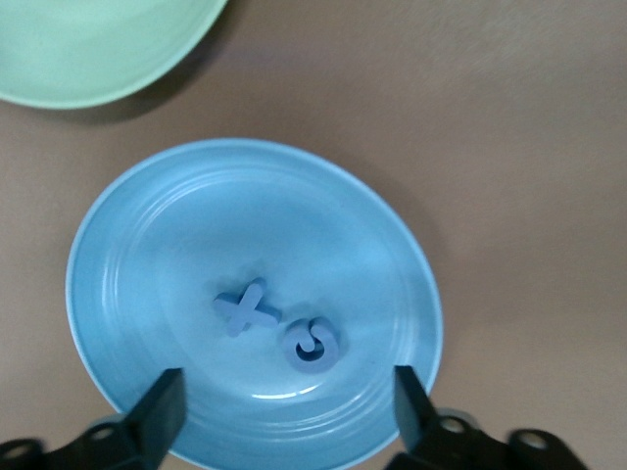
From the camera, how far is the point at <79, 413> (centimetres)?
26.3 cm
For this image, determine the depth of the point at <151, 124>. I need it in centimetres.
19.8 cm
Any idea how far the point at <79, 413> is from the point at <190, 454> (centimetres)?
11.3 cm
